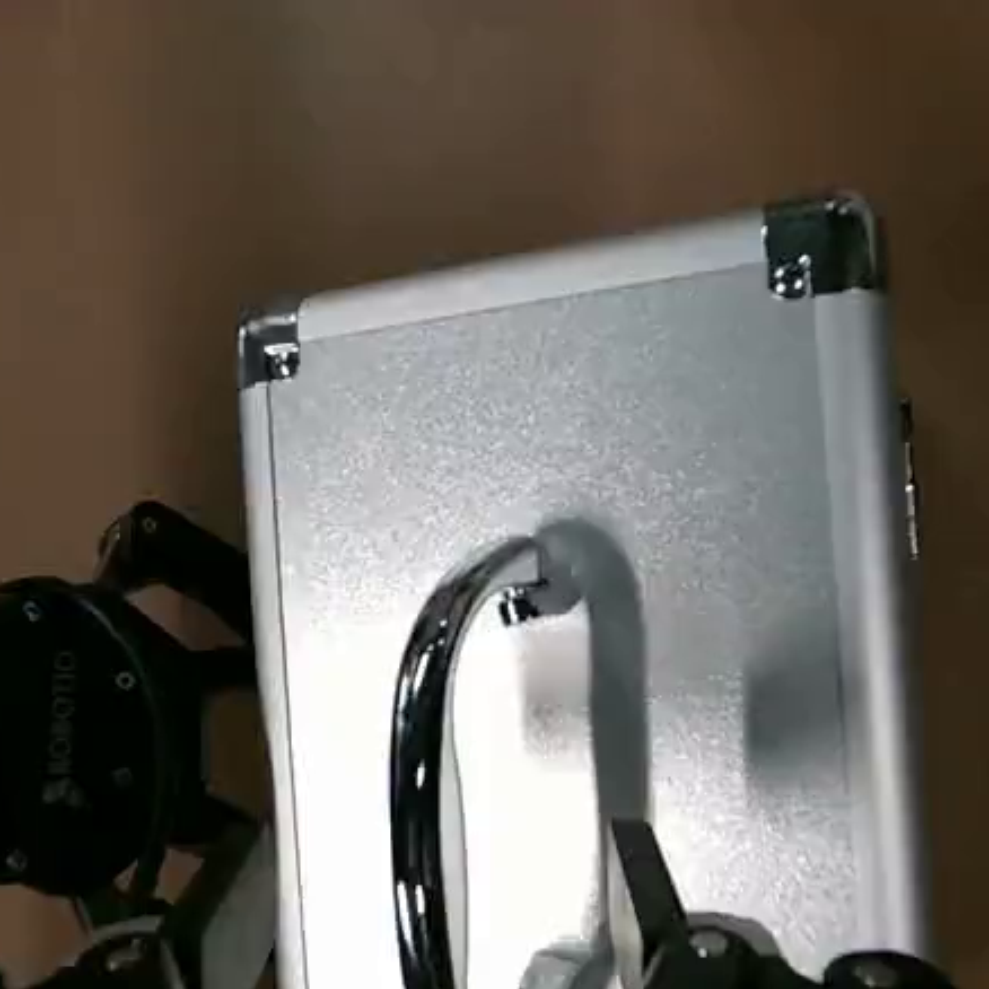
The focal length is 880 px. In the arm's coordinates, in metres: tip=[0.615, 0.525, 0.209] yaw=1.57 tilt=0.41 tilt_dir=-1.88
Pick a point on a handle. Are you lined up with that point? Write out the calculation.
Handle: at (513, 574)
Where the gripper would land: (445, 851)
Gap right in the picture: about 0.002 m
Gap up in the picture: about 0.048 m
Picture right, in the arm's axes = (cos(yaw), sin(yaw)) = (cos(1.57), sin(1.57)) = (0.001, 1.000)
Picture up, in the arm's axes = (-sin(yaw), cos(yaw)) = (-1.000, 0.001)
Move = gap right * picture right + gap up * picture up = 0.002 * (0.001, 1.000) + 0.048 * (-1.000, 0.001) = (-0.048, 0.002) m
New position = tip + move = (0.615, 0.525) + (-0.048, 0.002) = (0.567, 0.527) m
Distance to move = sqrt((-0.048)^2 + 0.002^2) = 0.048 m
Lined up (within 0.02 m)? 0.048 >= 0.02, so no
